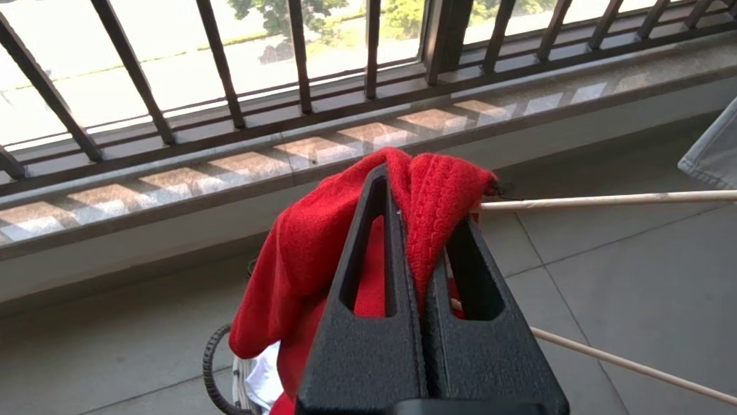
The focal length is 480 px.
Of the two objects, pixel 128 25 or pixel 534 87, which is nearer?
pixel 128 25

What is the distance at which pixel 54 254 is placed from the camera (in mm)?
878

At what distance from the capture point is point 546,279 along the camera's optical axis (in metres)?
1.109

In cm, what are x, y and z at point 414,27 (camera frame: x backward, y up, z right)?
(-93.8, 35.9, 9.3)

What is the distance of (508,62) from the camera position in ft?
3.255

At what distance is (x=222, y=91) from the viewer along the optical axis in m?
0.874

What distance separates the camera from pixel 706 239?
1.182m

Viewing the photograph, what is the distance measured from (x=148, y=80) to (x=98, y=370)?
0.614 meters

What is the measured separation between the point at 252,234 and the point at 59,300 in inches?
17.38

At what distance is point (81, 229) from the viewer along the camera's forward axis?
83.2cm

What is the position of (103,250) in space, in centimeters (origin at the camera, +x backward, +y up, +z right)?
(-92.3, -8.5, -51.7)

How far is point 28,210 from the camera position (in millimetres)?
836

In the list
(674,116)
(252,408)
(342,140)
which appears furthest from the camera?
(674,116)

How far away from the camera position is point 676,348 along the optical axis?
3.402ft

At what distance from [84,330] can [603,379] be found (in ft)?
3.627

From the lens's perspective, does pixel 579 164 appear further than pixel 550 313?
Yes

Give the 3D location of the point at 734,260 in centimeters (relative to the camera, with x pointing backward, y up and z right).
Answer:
(-115.6, -12.9, 89.5)

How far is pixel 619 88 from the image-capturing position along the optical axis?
1.057 metres

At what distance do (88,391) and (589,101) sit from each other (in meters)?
1.214

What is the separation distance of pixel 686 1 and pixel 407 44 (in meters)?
0.667

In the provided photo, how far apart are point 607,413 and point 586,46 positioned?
0.771 m

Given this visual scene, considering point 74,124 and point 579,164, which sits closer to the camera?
point 74,124

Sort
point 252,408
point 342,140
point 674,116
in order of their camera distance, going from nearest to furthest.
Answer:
point 252,408
point 342,140
point 674,116
